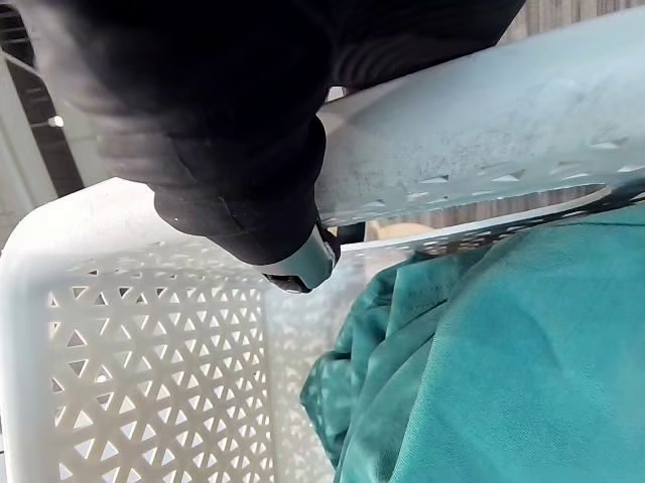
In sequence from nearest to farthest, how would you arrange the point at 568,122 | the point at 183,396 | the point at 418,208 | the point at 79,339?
the point at 568,122
the point at 418,208
the point at 79,339
the point at 183,396

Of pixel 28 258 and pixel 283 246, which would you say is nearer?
pixel 283 246

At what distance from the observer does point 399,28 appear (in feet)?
0.21

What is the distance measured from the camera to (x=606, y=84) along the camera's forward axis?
0.188 ft

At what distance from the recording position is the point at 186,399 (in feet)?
0.59

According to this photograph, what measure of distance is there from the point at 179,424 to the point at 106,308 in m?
0.08

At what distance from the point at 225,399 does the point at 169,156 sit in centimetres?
20.3

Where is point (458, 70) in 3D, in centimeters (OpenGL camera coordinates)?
(3.0, 3.7, -6.3)

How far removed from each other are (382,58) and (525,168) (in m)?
0.04

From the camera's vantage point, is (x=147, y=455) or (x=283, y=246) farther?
(x=147, y=455)

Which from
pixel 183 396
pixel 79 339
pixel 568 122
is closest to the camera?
pixel 568 122

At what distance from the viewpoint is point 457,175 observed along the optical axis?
74 mm

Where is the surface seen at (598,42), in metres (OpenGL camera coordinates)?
(0.054, 0.040, -0.057)

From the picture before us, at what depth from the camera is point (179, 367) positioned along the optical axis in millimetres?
179

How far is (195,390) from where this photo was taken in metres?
0.19

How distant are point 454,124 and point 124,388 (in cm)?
17.4

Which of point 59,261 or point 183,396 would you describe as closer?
point 59,261

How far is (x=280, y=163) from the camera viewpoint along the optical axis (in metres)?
0.06

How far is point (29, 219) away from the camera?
10.8 cm

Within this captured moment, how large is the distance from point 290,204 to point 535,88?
0.177ft

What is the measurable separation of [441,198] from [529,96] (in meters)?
0.03

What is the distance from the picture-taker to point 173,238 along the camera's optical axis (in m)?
0.09

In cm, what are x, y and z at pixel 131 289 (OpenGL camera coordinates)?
(-9.2, -1.9, -15.5)
